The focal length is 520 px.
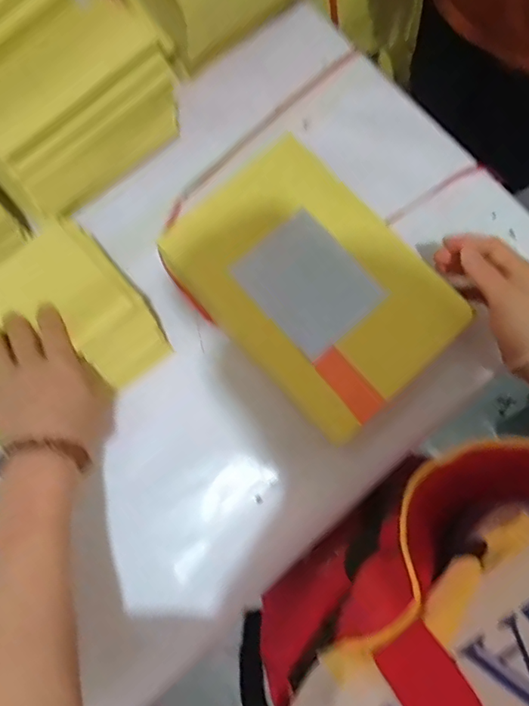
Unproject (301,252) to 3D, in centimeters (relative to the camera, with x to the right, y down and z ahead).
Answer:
(3.2, -8.5, 44.3)

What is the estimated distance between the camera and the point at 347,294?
1.463 ft

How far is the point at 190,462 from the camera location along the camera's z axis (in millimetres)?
483

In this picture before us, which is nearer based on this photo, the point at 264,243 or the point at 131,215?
the point at 264,243

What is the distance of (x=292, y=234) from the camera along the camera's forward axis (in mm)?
439

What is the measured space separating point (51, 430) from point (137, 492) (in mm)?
148

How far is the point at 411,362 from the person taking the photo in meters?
0.460

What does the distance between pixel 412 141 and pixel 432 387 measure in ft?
0.829

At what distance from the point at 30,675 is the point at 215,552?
0.212 meters

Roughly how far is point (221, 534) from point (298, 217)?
287mm

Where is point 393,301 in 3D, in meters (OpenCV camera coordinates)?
(0.113, -0.045, 0.457)

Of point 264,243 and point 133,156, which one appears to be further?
point 133,156

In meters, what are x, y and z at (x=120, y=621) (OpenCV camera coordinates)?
(-0.123, 0.229, 0.444)

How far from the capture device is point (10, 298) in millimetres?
446

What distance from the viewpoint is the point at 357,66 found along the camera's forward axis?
20.04 inches

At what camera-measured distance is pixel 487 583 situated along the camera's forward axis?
0.707ft

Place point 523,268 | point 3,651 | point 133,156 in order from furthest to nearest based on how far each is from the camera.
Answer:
point 133,156 > point 523,268 > point 3,651

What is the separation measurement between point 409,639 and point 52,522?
220mm

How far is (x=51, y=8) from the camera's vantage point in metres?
0.454

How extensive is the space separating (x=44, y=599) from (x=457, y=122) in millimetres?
1159

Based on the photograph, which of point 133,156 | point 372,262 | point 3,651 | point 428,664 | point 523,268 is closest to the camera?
point 428,664

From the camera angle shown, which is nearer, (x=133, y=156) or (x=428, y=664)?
(x=428, y=664)

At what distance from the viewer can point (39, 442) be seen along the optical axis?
0.336 metres
